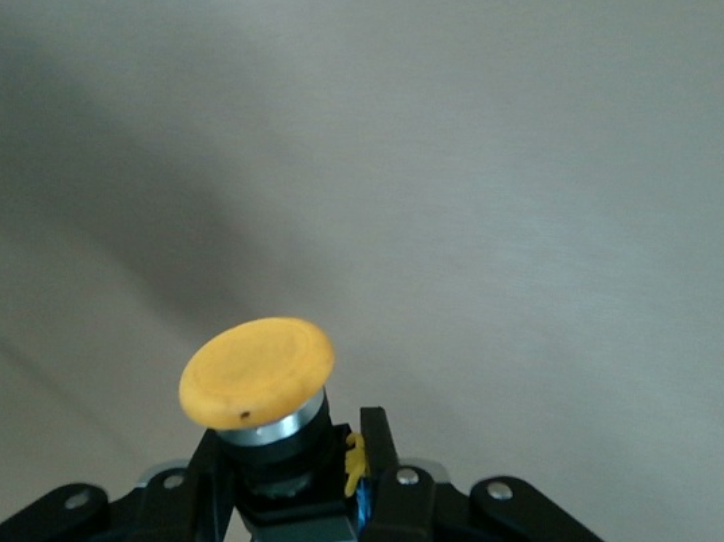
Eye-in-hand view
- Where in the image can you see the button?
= [256, 371]
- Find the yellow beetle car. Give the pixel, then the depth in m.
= not in the image
